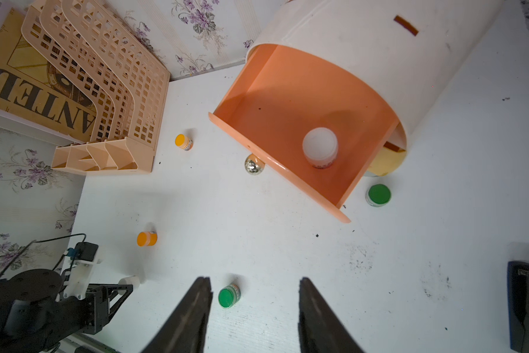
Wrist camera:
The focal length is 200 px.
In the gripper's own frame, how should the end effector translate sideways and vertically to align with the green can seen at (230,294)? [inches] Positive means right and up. [-1.5, -10.5]
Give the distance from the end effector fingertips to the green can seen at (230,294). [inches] 12.6
